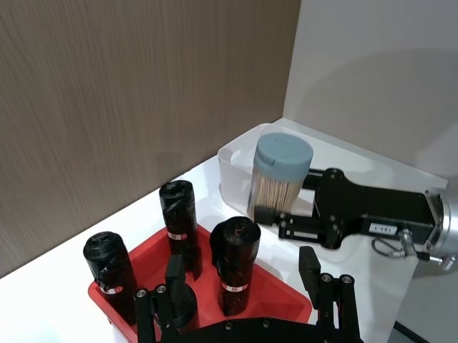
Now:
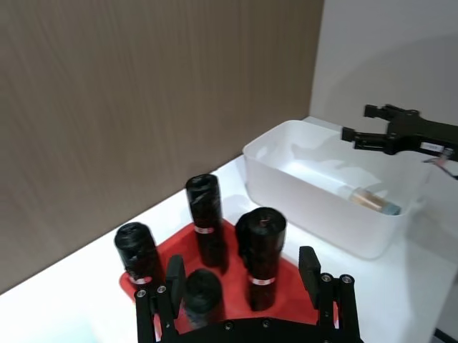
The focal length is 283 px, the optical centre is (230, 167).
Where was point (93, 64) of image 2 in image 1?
[61, 61]
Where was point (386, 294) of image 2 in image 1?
hidden
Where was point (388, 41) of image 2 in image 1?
[359, 51]
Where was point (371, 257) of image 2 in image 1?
[338, 261]
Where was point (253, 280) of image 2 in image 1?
[226, 287]
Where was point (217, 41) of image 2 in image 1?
[194, 41]
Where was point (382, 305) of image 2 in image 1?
hidden
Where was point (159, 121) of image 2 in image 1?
[131, 121]
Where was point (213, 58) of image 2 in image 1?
[189, 59]
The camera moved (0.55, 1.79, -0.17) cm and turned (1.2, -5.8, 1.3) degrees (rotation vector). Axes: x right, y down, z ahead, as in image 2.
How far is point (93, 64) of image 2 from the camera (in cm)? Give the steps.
Same point in image 1: (61, 61)
Lens distortion: small
With the camera's turn undone = (61, 61) rotated by (-1.2, 5.8, -1.3) degrees = (97, 76)
Disparity in y = 76 - 64 = 12 px
Pixels from centre = 76 - 167 = -91 px
Depth = (focal length * move down - pixels from centre * move ahead) / disparity = (283 * 1.79 - (-91) * (-0.17)) / 12 = (506.57 - 15.47) / 12 = 491.1 / 12 = 40.9 cm
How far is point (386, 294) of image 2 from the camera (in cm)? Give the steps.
Same point in image 1: hidden, so can't triangulate
Estimated depth: about 41.5 cm
